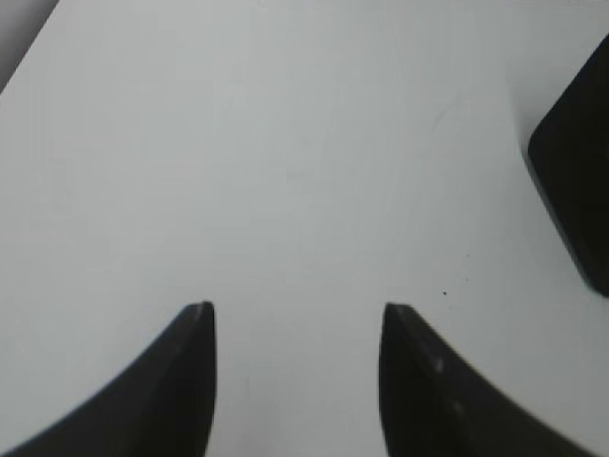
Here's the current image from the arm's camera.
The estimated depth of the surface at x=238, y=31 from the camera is 59.4 cm.
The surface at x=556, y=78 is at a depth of 57.9 cm.
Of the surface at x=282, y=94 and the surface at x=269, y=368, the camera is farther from the surface at x=282, y=94.
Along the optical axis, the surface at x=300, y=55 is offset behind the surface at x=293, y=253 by 15.5 cm.
